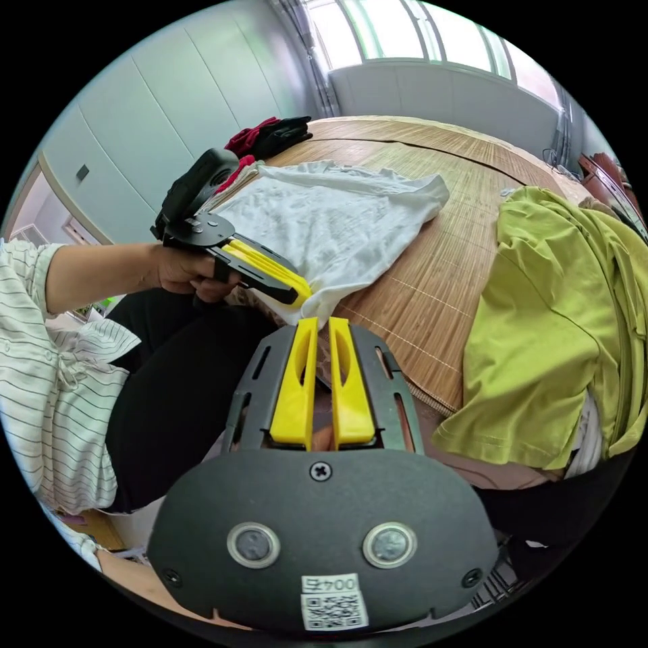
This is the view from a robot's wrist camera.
Please compute the straight-line distance between the surface at (331, 163) and the surface at (270, 236). Give it in inches. Digits only.
Answer: 17.4
I want to know how far the surface at (315, 191) is from the camera. Give it in inches. Digits only.
Answer: 18.5
What depth does the camera see the surface at (320, 274) at (inches)? Digits only.
Answer: 13.3
Is the surface at (270, 236) more remote from the camera than the surface at (331, 163)?
Answer: no
Depth to the surface at (325, 202), please. Give it in inches. Digits only.
Answer: 17.3
